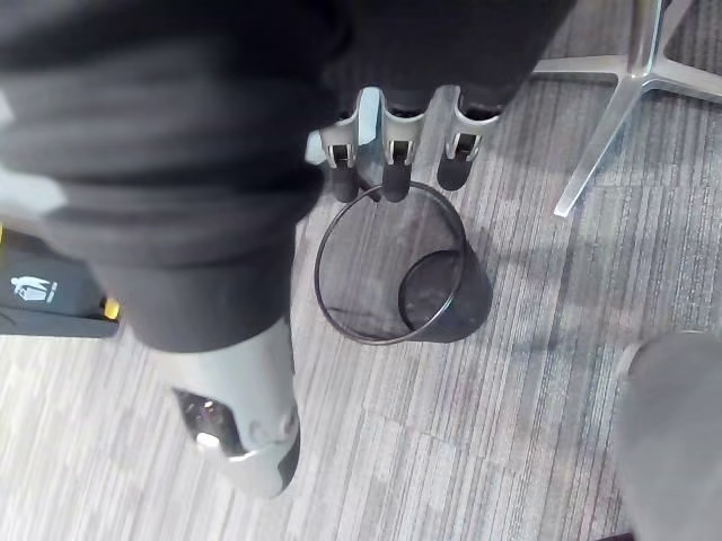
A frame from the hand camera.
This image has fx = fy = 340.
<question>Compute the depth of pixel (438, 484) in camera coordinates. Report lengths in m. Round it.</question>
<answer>0.56 m</answer>
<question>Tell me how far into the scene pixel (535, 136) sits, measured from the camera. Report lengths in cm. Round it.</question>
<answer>61 cm</answer>
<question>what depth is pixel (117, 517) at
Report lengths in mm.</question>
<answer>1012 mm</answer>
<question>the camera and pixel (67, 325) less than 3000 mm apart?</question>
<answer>yes</answer>
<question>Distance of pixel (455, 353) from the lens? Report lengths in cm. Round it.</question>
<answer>60 cm</answer>
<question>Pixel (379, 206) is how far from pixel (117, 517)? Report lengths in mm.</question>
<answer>1212 mm</answer>
